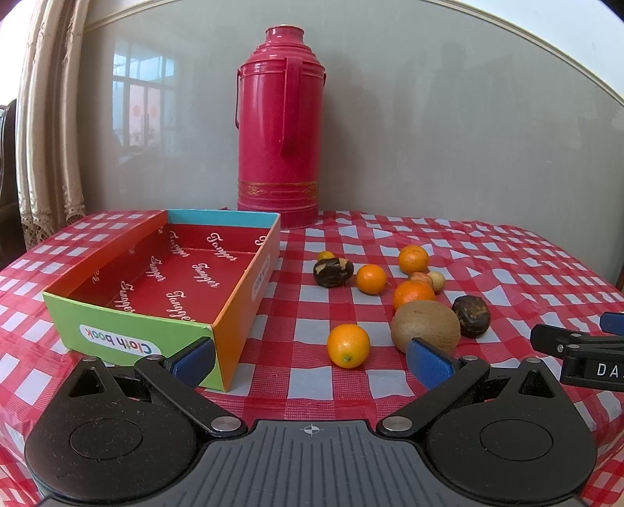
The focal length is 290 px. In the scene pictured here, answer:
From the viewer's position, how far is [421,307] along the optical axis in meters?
0.215

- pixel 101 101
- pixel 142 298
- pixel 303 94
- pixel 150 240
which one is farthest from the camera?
pixel 101 101

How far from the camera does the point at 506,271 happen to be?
36.9 centimetres

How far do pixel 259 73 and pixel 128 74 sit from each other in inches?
15.81

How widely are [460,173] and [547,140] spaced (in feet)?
1.012

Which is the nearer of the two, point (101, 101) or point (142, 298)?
point (142, 298)

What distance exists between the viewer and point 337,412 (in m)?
0.169

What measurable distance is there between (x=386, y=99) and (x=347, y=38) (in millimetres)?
162

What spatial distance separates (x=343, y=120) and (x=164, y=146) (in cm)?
40.0

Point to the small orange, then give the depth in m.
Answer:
[348,345], 0.196 m

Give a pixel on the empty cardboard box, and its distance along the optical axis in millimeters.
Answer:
(230,308), 178 millimeters

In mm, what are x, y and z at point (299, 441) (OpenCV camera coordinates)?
(-3, 37, 55)

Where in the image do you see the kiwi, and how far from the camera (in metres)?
(426, 326), 0.202 metres

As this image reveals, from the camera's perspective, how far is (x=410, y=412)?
65 millimetres

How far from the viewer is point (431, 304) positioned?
218 mm

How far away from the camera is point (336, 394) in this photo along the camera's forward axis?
0.183m

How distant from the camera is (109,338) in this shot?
0.164 metres

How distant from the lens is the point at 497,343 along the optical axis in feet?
0.756

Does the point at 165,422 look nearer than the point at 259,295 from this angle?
Yes

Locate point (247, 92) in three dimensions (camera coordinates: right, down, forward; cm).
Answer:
(-10.4, -28.6, 40.1)
